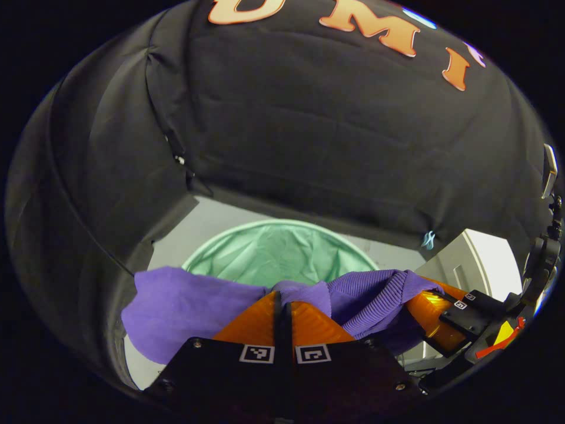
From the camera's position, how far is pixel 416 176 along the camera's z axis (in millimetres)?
672

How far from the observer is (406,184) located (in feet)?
2.360

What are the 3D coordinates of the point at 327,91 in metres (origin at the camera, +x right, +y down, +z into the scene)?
(0.172, -0.532, 0.575)

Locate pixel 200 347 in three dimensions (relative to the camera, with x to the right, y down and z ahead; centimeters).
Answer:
(-3.8, 7.1, 5.9)

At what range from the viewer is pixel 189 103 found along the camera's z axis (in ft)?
1.956

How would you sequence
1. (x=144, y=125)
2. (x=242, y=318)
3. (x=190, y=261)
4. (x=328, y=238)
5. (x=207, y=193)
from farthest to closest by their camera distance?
(x=207, y=193) > (x=144, y=125) > (x=328, y=238) > (x=190, y=261) > (x=242, y=318)

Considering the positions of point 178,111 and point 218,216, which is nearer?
point 178,111

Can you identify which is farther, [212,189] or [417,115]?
[212,189]

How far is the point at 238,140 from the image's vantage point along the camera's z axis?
0.781 meters

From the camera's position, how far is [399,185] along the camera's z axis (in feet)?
2.438

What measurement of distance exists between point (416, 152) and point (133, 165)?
45.46 inches

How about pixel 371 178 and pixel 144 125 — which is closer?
pixel 144 125

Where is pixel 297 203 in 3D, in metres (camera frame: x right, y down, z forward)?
(0.082, -0.053, 1.031)

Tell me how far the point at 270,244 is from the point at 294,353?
0.345 meters

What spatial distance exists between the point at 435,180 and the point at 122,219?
137.5 centimetres

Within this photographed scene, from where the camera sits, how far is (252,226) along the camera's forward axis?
0.353 meters

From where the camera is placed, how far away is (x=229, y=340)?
0.243ft

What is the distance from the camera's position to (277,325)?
0.094 metres

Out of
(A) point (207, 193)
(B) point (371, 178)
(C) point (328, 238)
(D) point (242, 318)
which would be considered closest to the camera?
(D) point (242, 318)

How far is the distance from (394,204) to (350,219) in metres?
0.267

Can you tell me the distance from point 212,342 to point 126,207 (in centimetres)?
81.1

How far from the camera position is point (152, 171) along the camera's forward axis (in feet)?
2.231

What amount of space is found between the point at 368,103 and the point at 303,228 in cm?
59.1
